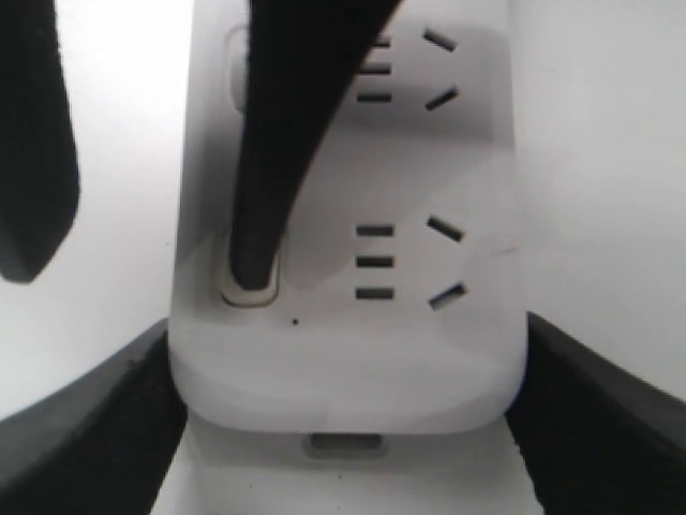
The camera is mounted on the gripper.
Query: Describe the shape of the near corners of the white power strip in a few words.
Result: smoothly rounded
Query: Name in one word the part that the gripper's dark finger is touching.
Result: switch
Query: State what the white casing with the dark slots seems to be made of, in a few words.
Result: white plastic
Query: Checking: how far is the power strip near (354, 354) from my camera right now? In mm, please.
Result: 101 mm
Query: In this image, is the end switch near (251, 292) over 200 mm away from the camera?
Result: no
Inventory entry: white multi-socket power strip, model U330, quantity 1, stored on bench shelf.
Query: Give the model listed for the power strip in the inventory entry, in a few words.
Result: U330
